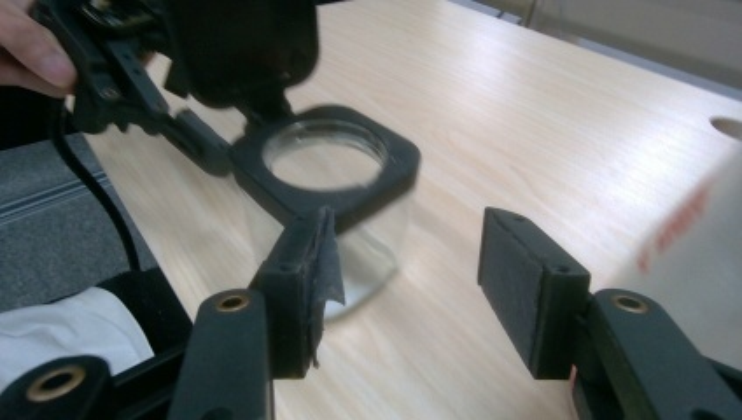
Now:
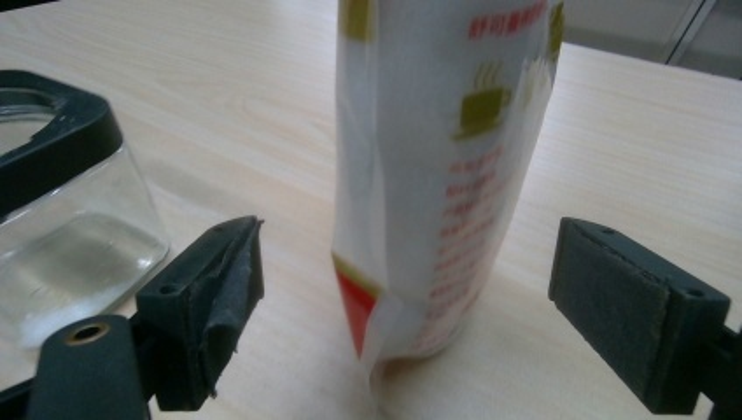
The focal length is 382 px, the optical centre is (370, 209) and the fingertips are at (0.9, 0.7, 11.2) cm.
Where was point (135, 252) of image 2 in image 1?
[374, 260]
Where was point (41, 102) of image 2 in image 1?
[365, 137]
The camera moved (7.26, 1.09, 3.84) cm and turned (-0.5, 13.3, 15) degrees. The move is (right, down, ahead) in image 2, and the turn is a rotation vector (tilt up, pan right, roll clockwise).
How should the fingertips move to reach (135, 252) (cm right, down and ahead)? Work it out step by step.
In image 1: (374, 260)
Lens distortion: small
Corrected for the turn = (374, 260) rotated by (0.5, -13.3, -15) degrees = (298, 267)
Parallax in x = 298 − 135 = 163 px
Pixels from centre = 298 − 370 = -72 px
Depth = (focal length × move right − pixels from centre × move ahead) / parallax = (382 × 7.26 − (-72) × 3.84) / 163 = (2773.32 − (-276.48)) / 163 = 3049.8 / 163 = 18.7 cm
Right of the camera = (x − centre x) × depth / focal length = (135 − 370) × 18.7 / 382 = -11.5 cm
Down from the camera = (y − centre y) × depth / focal length = (252 − 209) × 18.7 / 382 = 2.1 cm
Offset = (right, down, depth) − fingertips = (-11.5, 2.1, 18.7) − (0.9, 0.7, 11.2) = (-12.4, 1.4, 7.5) cm
Would closing now pinch that exact spot? no
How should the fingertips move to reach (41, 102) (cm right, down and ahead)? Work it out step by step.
In image 1: (365, 137)
Lens distortion: small
Corrected for the turn = (365, 137) rotated by (0.5, -13.3, -15) degrees = (255, 147)
Parallax in x = 255 − 41 = 214 px
Pixels from centre = 255 − 370 = -115 px
Depth = (focal length × move right − pixels from centre × move ahead) / parallax = (382 × 7.26 − (-115) × 3.84) / 214 = (2773.32 − (-441.6)) / 214 = 3214.92 / 214 = 15.0 cm
Right of the camera ≈ -13.1 cm
Down from the camera ≈ -4.3 cm
Offset = (right, down, depth) − fingertips = (-13.1, -4.3, 15.0) − (0.9, 0.7, 11.2) = (-14.0, -5.0, 3.8) cm
Would closing now pinch that exact spot? no
